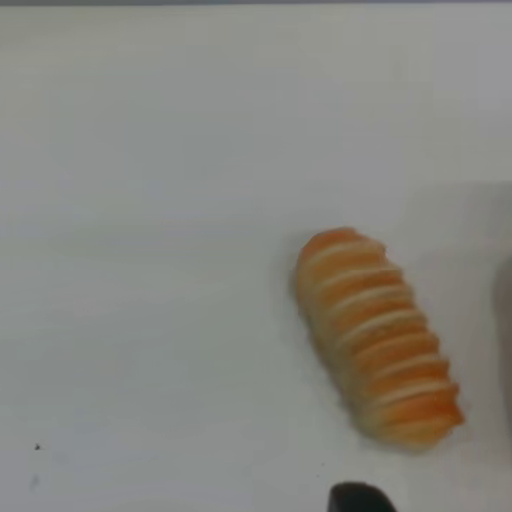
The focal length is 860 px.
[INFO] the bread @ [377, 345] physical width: 2.5 in
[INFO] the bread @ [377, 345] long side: 5.8 in
